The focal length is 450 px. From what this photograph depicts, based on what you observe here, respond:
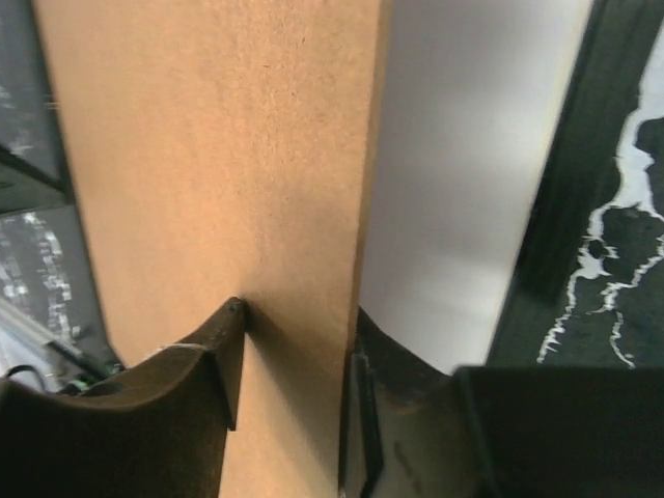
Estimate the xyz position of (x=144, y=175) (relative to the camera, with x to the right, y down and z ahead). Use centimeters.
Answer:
(-8.4, -3.3, 19.7)

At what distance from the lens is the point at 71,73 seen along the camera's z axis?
25.9 cm

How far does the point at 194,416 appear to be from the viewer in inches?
3.19

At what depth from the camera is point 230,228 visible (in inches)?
5.54

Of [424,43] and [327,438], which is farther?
[424,43]

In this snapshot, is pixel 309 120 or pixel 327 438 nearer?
pixel 309 120

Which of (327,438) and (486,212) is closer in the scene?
(327,438)

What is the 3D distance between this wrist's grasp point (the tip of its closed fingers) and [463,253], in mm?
82

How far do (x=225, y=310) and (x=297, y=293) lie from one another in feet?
0.076

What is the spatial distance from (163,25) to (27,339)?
1.921 feet

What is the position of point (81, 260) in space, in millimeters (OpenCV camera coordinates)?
(-223, 11, 389)

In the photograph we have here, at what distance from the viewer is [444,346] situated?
0.212m

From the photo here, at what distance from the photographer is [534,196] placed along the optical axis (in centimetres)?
16.6

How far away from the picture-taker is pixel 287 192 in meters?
0.111

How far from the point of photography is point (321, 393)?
0.397 ft

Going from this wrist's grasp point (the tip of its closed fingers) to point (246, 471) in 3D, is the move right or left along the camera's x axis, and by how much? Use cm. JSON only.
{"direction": "left", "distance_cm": 2.1}

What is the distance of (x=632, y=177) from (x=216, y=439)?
148 millimetres

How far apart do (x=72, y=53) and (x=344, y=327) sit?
0.787 feet

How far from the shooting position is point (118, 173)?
22.9cm

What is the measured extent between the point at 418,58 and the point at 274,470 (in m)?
0.161

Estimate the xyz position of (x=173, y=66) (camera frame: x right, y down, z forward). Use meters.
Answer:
(-0.052, -0.059, 0.145)

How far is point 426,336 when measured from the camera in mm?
216

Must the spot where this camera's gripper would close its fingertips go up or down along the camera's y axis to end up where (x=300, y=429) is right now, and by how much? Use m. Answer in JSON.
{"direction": "down", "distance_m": 0.035}

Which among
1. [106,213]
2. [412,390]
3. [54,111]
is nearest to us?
[412,390]

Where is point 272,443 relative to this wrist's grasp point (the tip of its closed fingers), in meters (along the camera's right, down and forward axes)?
(-0.007, 0.049, 0.006)

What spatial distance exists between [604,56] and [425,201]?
3.04 inches

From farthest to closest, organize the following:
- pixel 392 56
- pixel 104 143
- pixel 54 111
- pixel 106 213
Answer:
pixel 54 111
pixel 106 213
pixel 104 143
pixel 392 56
